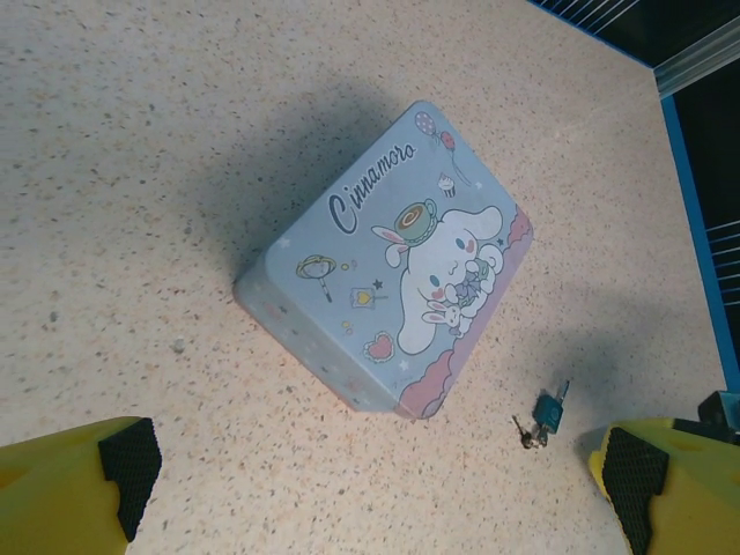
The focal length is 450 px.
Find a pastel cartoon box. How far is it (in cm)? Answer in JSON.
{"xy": [382, 288], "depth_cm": 25.0}
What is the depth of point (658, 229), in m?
0.57
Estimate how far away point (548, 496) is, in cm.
37.3
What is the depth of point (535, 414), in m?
0.39
